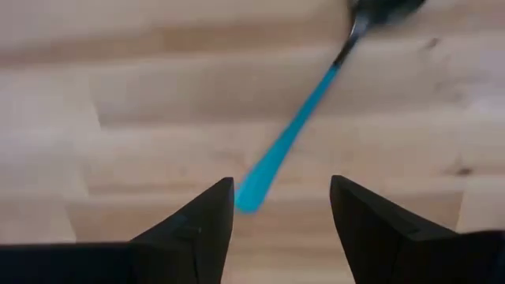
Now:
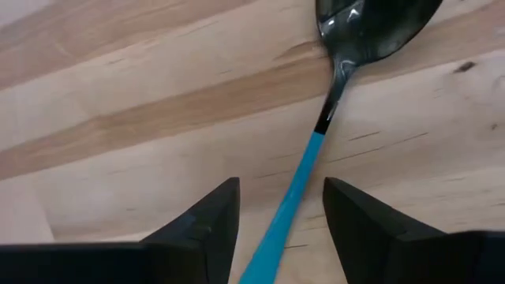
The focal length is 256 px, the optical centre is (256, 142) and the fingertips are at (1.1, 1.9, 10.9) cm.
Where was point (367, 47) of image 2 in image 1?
[382, 15]
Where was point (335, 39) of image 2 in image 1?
[360, 5]
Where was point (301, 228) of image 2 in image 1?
[304, 136]
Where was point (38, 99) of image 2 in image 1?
out of view
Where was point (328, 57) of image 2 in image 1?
[350, 18]
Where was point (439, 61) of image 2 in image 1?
[419, 36]
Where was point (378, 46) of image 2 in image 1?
[387, 17]
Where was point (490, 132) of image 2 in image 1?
[435, 89]
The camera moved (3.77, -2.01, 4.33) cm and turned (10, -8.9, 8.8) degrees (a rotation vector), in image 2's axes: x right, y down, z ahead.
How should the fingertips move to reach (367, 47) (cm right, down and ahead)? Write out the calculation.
Same point in image 1: (382, 15)
Lens distortion: small
Without the rotation = (382, 15) rotated by (-10, 8.9, -8.8) degrees = (405, 38)
Disparity in x = 405 − 367 = 38 px
Pixels from centre = 405 − 256 = 149 px
Depth = (focal length × move right − pixels from centre × move ahead) / disparity = (256 × 3.77 − 149 × 4.33) / 38 = (965.12 − 645.17) / 38 = 319.95 / 38 = 8.4 cm
Right of the camera = (x − centre x) × depth / focal length = (367 − 256) × 8.4 / 256 = 3.6 cm
Down from the camera = (y − centre y) × depth / focal length = (47 − 142) × 8.4 / 256 = -3.1 cm
From the fingertips = (right, down, depth) − fingertips = (3.6, -3.1, 8.4) − (1.1, 1.9, 10.9) = (2.5, -5.0, -2.5) cm
Between the fingers? no
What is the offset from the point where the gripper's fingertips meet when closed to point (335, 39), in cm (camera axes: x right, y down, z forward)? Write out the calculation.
Same point in image 1: (360, 5)
Lens distortion: small
Without the rotation = (360, 5) rotated by (-10, 8.9, -8.8) degrees = (379, 34)
Disparity in x = 379 − 335 = 44 px
Pixels from centre = 379 − 256 = 123 px
Depth = (focal length × move right − pixels from centre × move ahead) / disparity = (256 × 3.77 − 123 × 4.33) / 44 = (965.12 − 532.59) / 44 = 432.53 / 44 = 9.8 cm
Right of the camera = (x − centre x) × depth / focal length = (335 − 256) × 9.8 / 256 = 3.0 cm
Down from the camera = (y − centre y) × depth / focal length = (39 − 142) × 9.8 / 256 = -3.9 cm
From the fingertips = (right, down, depth) − fingertips = (3.0, -3.9, 9.8) − (1.1, 1.9, 10.9) = (1.9, -5.8, -1.1) cm
Between the fingers? no
